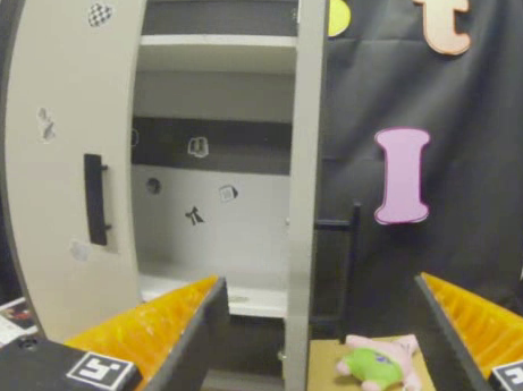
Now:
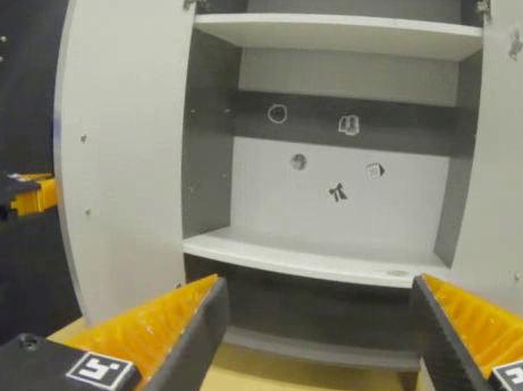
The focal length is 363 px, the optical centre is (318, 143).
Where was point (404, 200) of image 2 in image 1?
[259, 221]
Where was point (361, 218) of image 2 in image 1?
[218, 241]
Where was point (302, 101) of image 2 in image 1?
[151, 123]
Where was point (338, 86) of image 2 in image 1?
[185, 106]
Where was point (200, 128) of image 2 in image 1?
hidden
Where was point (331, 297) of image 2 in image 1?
hidden
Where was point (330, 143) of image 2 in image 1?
[182, 166]
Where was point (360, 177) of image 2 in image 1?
[214, 200]
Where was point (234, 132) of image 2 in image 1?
hidden
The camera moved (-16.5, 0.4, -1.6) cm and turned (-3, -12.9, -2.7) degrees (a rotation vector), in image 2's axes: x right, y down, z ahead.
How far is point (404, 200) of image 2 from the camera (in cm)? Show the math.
Same point in image 1: (259, 221)
Lens distortion: too large to triangulate
Depth by eye ≈ 86.3 cm
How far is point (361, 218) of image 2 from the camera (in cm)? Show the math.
Same point in image 1: (218, 241)
Lens distortion: too large to triangulate
Depth by eye ≈ 88.7 cm
